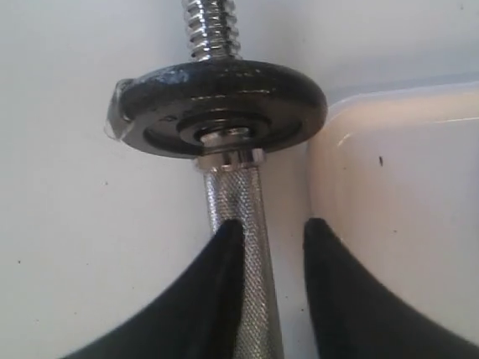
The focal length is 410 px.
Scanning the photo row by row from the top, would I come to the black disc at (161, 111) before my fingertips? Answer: Yes.
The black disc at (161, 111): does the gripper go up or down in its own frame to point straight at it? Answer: Up.
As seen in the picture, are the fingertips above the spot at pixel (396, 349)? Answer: Yes.
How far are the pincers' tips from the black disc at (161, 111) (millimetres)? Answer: About 63mm.
